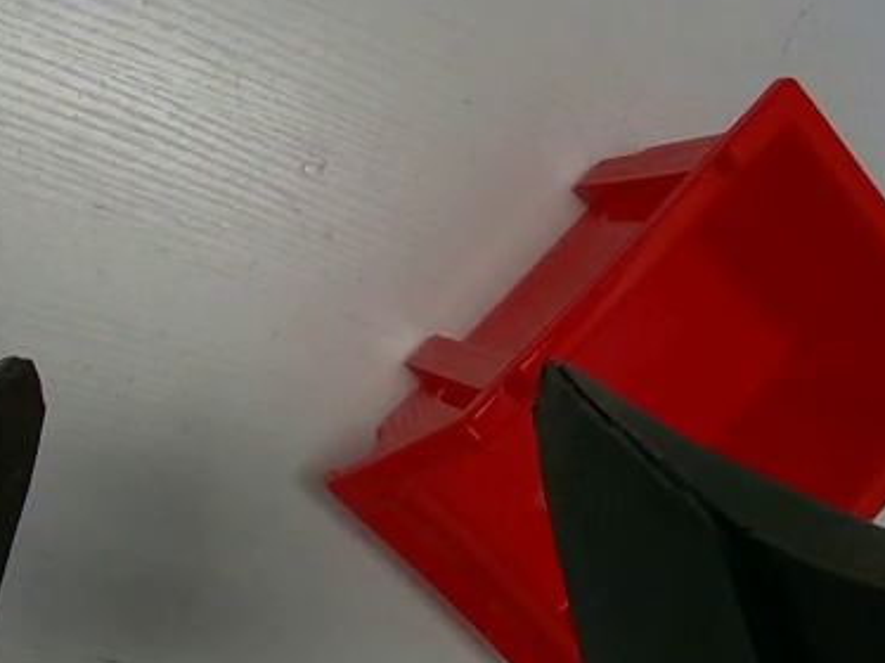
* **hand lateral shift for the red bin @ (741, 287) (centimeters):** 16.3 right
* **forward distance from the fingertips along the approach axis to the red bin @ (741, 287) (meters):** 0.137
